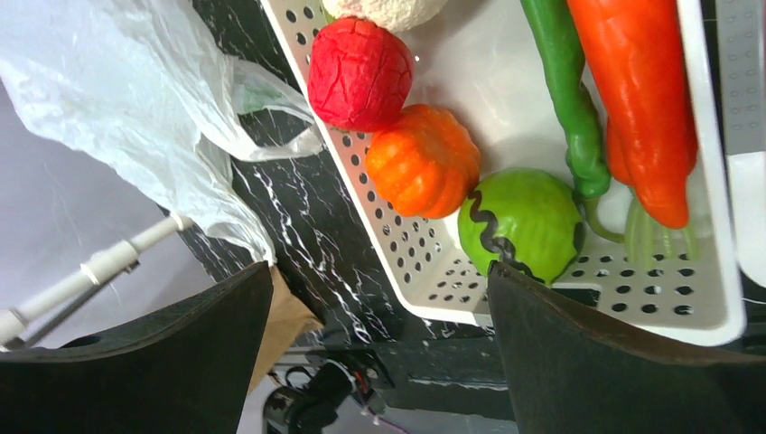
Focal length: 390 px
Prompt: What's the distance from my viewpoint to the carrot? No need to be exact.
Response: 17 cm

Prompt: how wide is the orange pumpkin, more than 3.7 cm?
Response: yes

Prompt: Distance of the carrot at pixel (637, 90) relative to the green vegetable at pixel (522, 221)? No need to be exact.
Response: 9 cm

Prompt: Give me the depth of the orange pumpkin. No need to be exact.
Response: 25 cm

Prompt: Tell me the distance between the camera and the red tomato. No need to be exact.
Response: 22 cm

